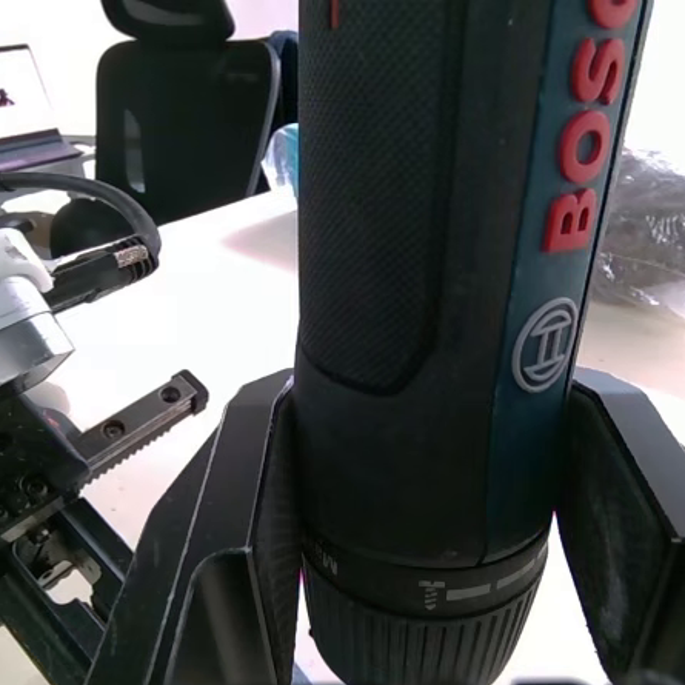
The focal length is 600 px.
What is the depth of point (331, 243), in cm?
6.5
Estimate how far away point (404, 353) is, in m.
0.064
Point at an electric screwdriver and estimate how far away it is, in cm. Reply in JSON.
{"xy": [461, 122], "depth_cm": 5.5}
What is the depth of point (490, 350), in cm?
6.3
